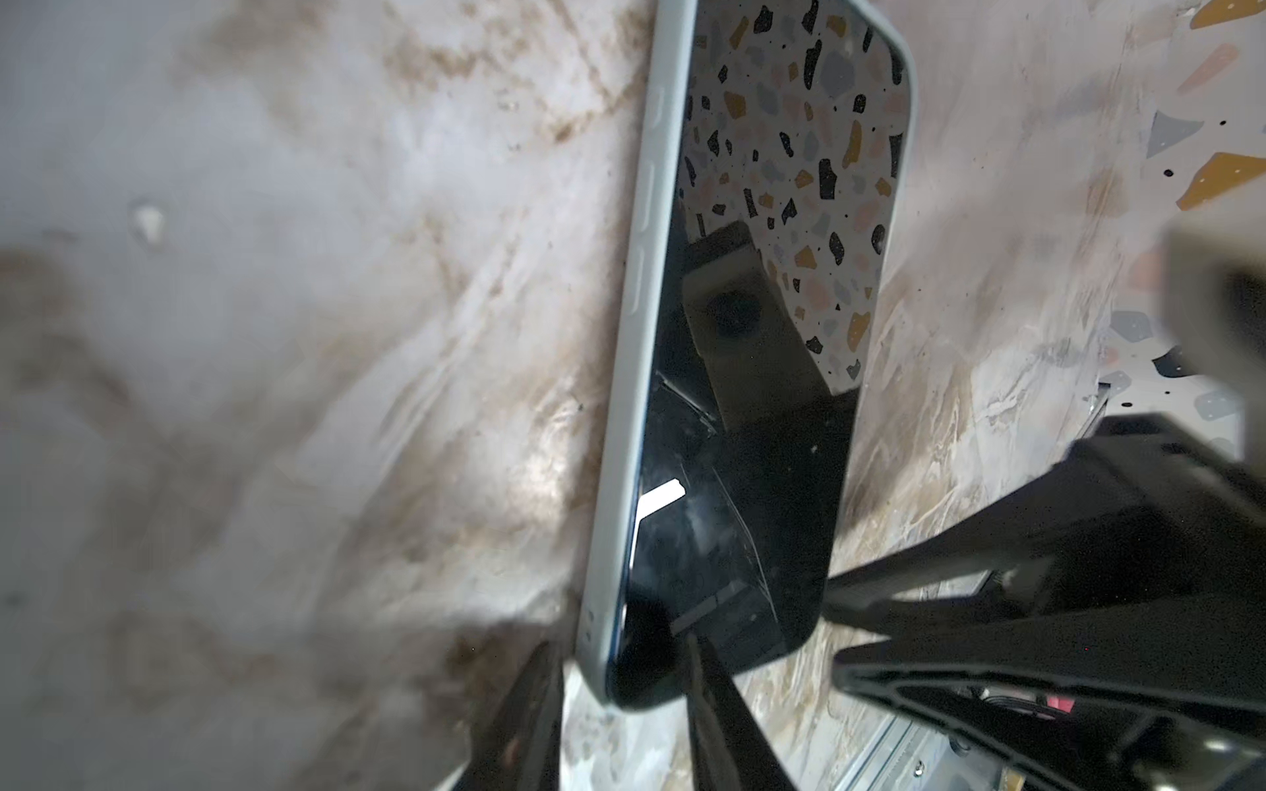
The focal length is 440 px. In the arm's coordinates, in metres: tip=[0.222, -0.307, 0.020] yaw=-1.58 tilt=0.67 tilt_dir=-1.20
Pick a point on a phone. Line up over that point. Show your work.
Phone: at (780, 91)
Where the gripper would land: (615, 667)
Error right in the image ~ 0.043 m
Error up in the image ~ 0.111 m
Image right, in the arm's axes = (cos(yaw), sin(yaw)) = (cos(-1.58), sin(-1.58)) = (-0.009, -1.000)
Image up, in the arm's axes = (-sin(yaw), cos(yaw)) = (1.000, -0.009)
Move = error right * image right + error up * image up = 0.043 * (-0.009, -1.000) + 0.111 * (1.000, -0.009) = (0.111, -0.044) m
New position = tip + move = (0.222, -0.307) + (0.111, -0.044) = (0.333, -0.351) m
Length of the move = sqrt(0.111**2 + (-0.044)**2) = 0.119 m
Lined up already (within 0.02 m)? 0.119 >= 0.02, so no
